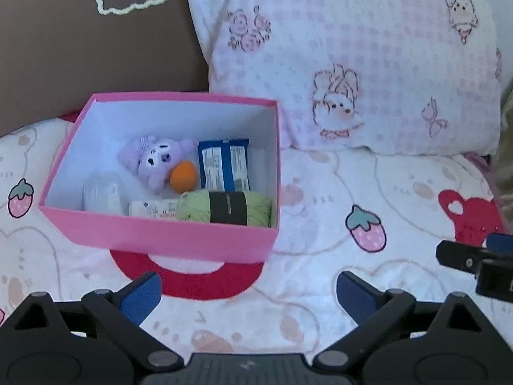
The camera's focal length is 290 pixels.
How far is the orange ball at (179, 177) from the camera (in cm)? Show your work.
Real span ~ 4.8 cm
Endpoints: (167, 181), (199, 172)
Span in the image = sqrt((199 - 167)**2 + (181 - 172)**2) = 33 px
Distance = focal length * real span / span in the image = 290 * 4.8 / 33 = 42.2 cm
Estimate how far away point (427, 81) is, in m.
0.42
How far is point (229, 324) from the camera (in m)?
0.33
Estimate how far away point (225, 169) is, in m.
0.43
